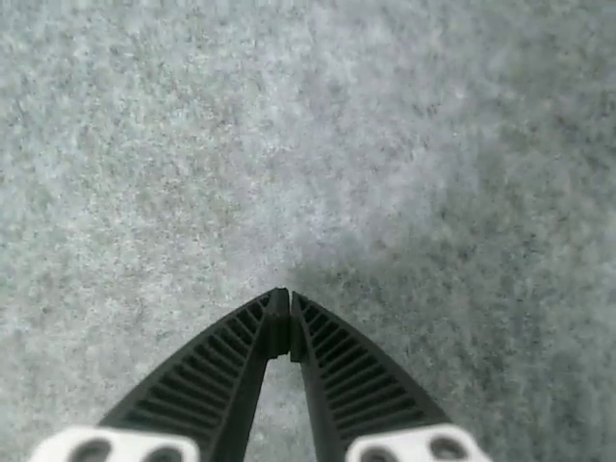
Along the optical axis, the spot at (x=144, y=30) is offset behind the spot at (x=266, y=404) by 2 cm.
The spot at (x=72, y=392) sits 15 cm from the camera.
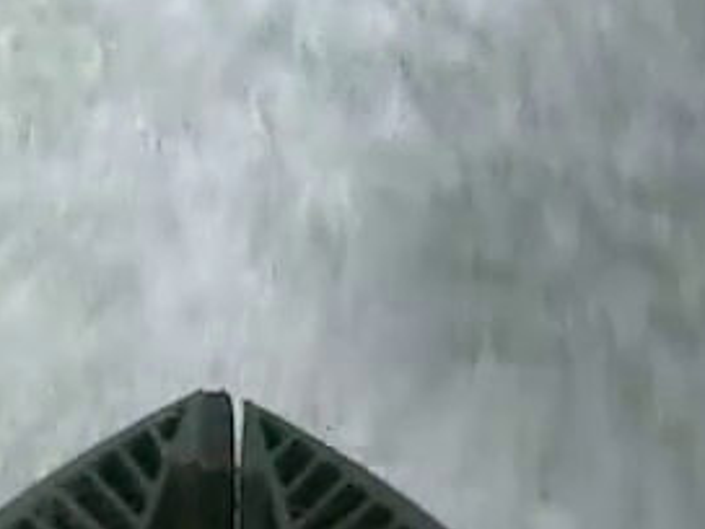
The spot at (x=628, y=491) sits 19 cm from the camera.
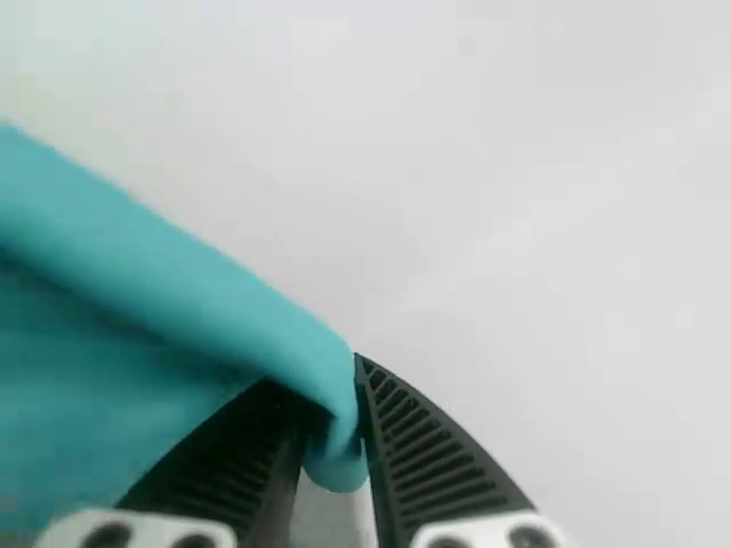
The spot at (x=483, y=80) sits 49 cm from the camera.
